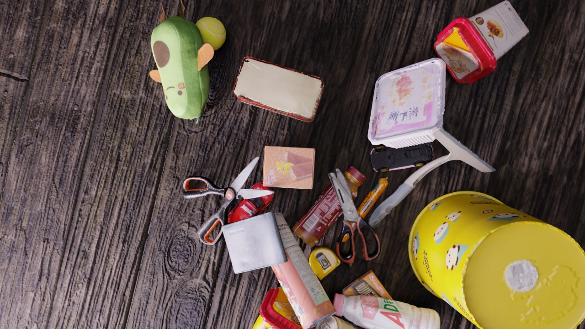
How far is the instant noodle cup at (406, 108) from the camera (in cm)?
77.7
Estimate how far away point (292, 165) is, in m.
0.781
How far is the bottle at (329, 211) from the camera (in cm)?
83.3
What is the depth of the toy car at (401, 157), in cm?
83.4
